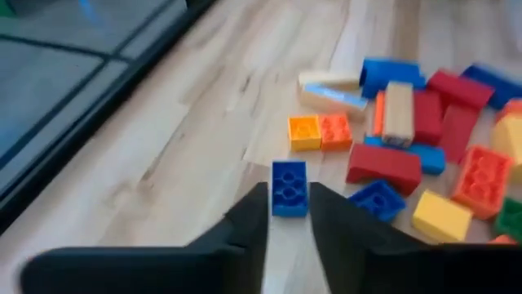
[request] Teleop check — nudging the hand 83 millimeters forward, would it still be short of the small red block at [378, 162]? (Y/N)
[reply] Y.
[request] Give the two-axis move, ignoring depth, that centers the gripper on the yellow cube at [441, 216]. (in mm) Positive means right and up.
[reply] 137, -71
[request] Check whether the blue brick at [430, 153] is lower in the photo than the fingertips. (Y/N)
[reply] N.
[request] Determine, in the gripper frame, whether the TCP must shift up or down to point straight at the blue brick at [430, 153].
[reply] down
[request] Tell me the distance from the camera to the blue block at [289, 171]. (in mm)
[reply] 252
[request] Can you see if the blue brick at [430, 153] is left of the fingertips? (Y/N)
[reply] N.
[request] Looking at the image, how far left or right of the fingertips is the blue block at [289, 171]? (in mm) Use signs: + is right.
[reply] 14
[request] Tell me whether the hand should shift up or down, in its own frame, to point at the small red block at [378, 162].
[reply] down
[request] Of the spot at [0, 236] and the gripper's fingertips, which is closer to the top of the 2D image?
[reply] The gripper's fingertips.
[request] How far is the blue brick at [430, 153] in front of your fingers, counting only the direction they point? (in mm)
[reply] 146
